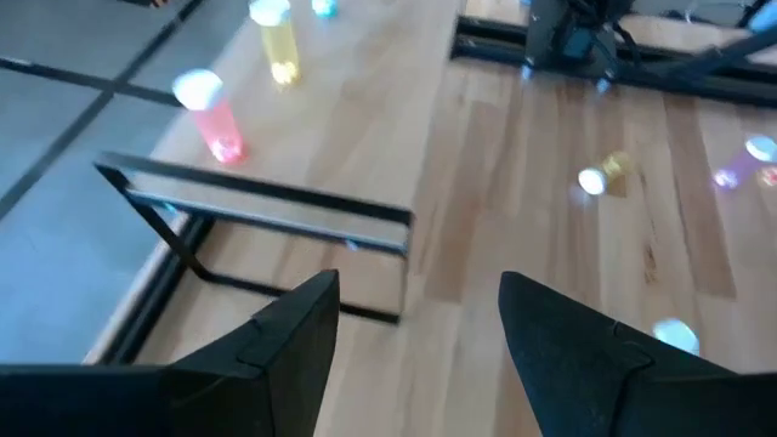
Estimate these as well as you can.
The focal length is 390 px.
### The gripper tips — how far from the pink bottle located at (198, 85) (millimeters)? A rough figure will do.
206

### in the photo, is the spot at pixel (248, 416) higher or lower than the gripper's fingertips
lower

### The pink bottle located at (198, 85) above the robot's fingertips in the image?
yes

